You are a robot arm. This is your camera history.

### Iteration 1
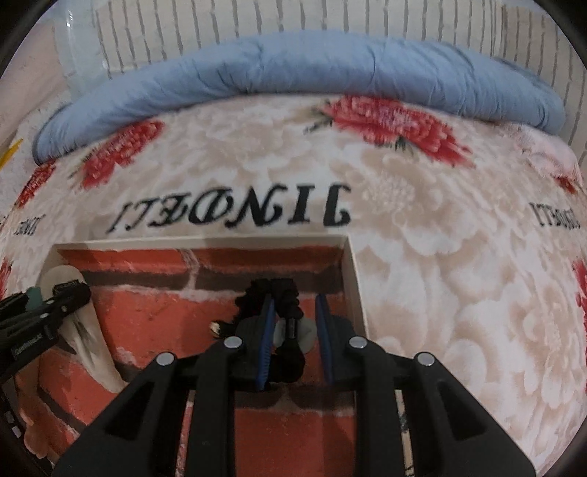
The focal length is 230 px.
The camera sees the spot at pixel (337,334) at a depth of eight centimetres.

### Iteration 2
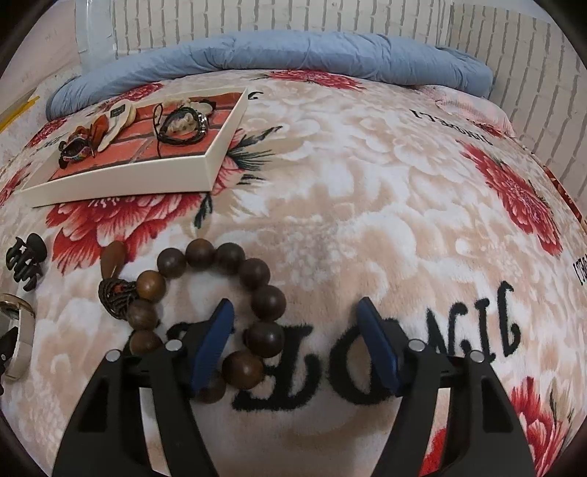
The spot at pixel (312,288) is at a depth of thirteen centimetres.
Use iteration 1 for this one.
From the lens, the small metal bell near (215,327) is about thirteen centimetres away.
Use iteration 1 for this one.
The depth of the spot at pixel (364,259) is seventeen centimetres.

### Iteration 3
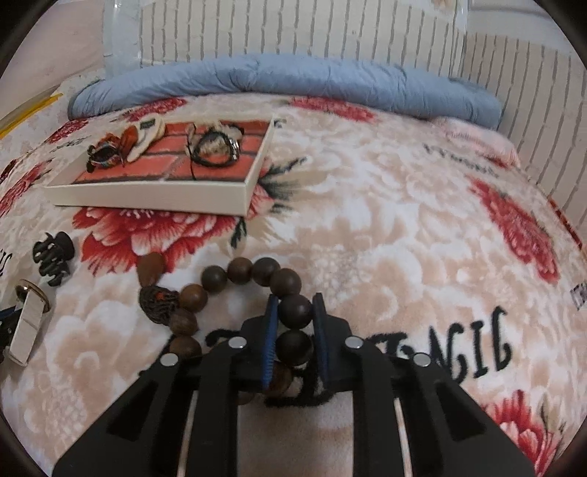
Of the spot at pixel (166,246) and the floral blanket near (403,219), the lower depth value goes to the spot at pixel (166,246).
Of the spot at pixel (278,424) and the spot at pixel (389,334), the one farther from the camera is the spot at pixel (389,334).
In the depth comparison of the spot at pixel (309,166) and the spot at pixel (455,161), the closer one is the spot at pixel (309,166).

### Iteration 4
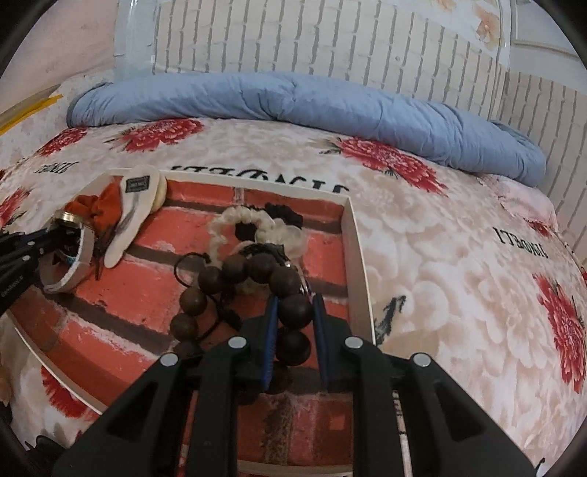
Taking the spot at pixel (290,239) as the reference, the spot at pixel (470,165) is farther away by thirty-three centimetres.

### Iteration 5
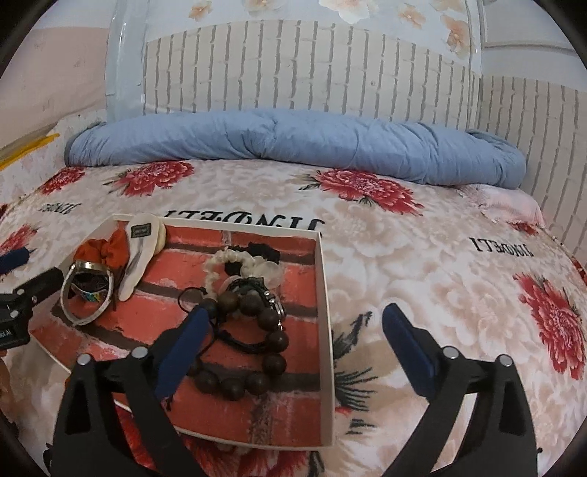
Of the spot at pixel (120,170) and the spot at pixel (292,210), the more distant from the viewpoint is the spot at pixel (120,170).

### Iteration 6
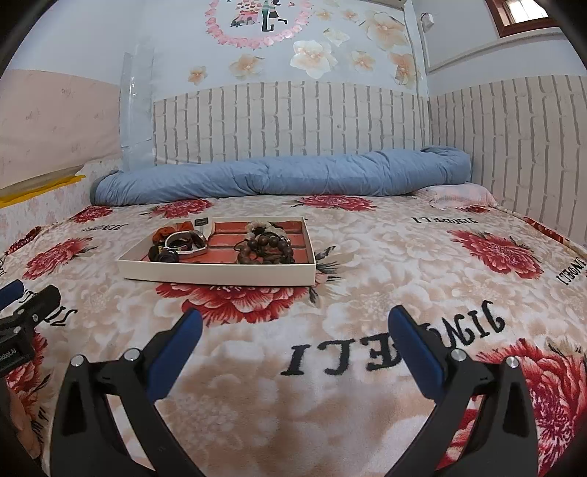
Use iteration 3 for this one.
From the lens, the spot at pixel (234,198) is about nineteen centimetres away.
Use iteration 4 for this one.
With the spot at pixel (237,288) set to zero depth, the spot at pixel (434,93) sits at fifty-eight centimetres.
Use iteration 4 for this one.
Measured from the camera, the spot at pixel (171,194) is twenty-four centimetres away.
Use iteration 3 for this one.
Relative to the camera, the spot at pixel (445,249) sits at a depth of nineteen centimetres.
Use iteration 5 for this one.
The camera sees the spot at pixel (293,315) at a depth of twenty-one centimetres.
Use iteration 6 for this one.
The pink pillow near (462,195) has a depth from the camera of seventy-seven centimetres.
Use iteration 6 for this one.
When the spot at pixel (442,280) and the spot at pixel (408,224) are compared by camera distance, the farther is the spot at pixel (408,224).
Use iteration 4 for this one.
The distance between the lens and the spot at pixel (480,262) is twenty-three centimetres.
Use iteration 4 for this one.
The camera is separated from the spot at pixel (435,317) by seventeen centimetres.
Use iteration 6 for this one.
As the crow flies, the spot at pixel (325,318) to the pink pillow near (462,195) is ninety-one centimetres.
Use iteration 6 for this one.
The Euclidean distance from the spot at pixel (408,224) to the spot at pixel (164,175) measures one hundred one centimetres.
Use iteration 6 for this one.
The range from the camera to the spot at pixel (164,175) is ninety centimetres.
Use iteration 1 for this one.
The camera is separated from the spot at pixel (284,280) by thirteen centimetres.
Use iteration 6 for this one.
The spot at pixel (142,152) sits one hundred eighteen centimetres from the camera.
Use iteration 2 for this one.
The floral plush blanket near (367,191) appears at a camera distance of eighteen centimetres.
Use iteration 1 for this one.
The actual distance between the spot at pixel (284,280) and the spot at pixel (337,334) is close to five centimetres.
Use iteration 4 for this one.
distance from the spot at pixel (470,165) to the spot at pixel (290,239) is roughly sixty-nine centimetres
